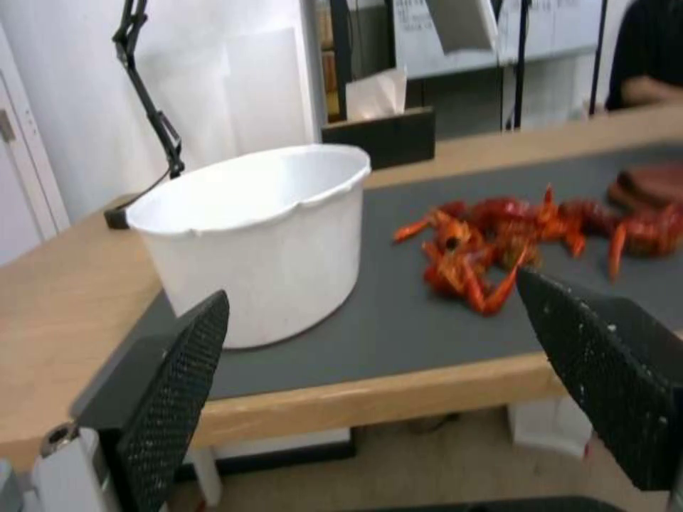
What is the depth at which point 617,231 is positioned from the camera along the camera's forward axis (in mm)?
330

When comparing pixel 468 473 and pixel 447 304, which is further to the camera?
pixel 468 473

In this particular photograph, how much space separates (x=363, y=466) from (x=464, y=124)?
7.545 ft

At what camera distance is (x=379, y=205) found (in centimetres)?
52.3

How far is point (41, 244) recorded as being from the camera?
0.701 metres

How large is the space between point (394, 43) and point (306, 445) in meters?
1.932

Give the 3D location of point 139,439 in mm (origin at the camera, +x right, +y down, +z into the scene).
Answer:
(-39, 27, 67)

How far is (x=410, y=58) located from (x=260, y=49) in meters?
1.731

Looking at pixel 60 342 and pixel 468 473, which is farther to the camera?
pixel 468 473

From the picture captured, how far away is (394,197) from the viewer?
21.20 inches

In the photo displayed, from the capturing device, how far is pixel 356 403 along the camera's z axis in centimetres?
25.6

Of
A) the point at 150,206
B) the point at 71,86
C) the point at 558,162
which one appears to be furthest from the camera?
the point at 71,86

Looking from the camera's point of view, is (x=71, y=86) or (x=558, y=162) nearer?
(x=558, y=162)

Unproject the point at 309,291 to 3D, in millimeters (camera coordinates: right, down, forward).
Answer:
(-26, 23, 302)

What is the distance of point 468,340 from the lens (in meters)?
0.279

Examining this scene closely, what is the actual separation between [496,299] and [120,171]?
100.7 centimetres

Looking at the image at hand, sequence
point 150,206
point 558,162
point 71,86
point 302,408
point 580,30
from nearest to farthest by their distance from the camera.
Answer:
point 302,408 < point 150,206 < point 558,162 < point 71,86 < point 580,30

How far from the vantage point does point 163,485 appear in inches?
2.93

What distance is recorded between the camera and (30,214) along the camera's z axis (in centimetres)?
74.8

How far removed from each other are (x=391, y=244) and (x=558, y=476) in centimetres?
94.6

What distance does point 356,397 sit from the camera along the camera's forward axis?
25.5cm

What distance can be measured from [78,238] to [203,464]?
618 mm

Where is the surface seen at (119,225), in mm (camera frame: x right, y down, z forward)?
(-436, -46, 685)
